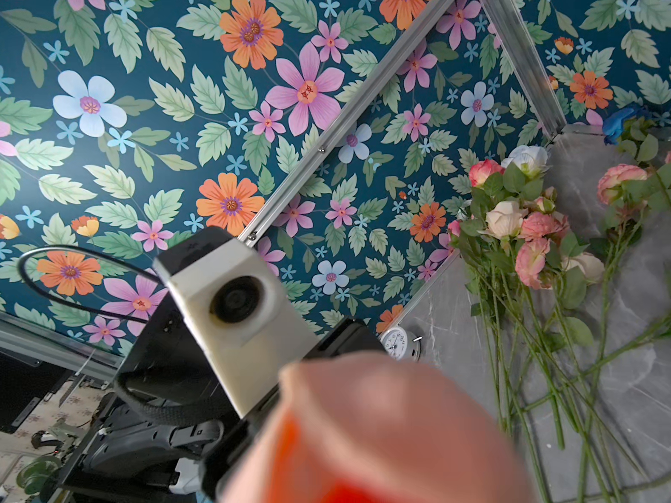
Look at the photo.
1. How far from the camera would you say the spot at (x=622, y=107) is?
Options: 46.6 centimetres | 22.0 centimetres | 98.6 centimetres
46.6 centimetres
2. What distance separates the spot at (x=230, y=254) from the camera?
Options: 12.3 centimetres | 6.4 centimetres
12.3 centimetres
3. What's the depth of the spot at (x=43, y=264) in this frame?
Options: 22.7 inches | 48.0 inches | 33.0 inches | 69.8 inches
22.7 inches
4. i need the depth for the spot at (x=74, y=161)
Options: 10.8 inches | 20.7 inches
20.7 inches
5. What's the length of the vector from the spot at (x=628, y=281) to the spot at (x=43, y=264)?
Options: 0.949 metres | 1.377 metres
0.949 metres
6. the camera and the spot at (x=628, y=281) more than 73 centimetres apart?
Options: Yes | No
No
